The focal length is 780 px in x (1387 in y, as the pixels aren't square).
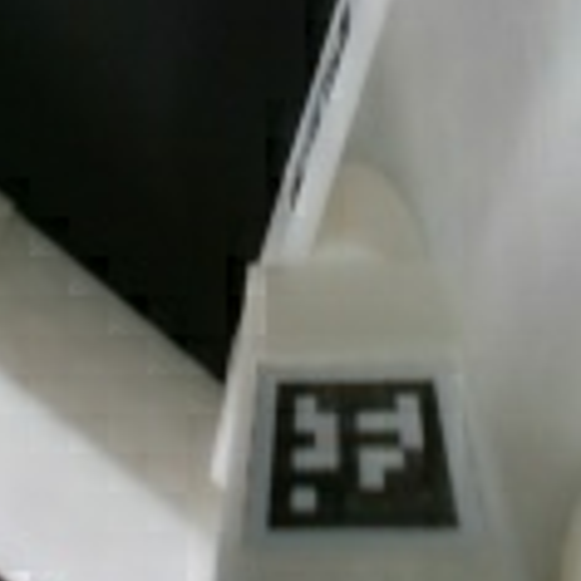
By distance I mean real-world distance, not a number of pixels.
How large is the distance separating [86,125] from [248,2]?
33mm

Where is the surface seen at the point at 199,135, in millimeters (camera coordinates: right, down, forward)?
(-17, -16, 145)

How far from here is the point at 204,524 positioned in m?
0.129

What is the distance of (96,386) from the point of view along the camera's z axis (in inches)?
5.20

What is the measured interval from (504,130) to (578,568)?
51mm

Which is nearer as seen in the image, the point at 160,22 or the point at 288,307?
the point at 288,307

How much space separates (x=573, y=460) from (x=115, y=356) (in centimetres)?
9.0

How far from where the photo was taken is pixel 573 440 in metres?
0.154

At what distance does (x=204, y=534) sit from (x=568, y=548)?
7.6 centimetres

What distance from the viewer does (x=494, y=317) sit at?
14.9 cm

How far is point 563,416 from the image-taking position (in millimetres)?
153

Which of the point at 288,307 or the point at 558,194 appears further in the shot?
the point at 558,194

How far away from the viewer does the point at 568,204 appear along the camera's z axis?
0.144 m

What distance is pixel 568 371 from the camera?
151mm

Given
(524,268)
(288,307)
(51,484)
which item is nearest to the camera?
(288,307)

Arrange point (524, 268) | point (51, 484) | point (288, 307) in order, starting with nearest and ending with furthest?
point (288, 307)
point (51, 484)
point (524, 268)

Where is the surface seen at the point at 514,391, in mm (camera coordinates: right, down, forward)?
(44, 11, 153)

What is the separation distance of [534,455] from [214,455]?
65 millimetres

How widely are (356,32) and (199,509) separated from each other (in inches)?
2.01

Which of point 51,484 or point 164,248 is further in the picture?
point 164,248

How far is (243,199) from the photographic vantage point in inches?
5.79

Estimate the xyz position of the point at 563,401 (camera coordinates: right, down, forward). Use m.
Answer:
(0.054, 0.012, 0.153)

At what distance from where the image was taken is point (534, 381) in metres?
0.152
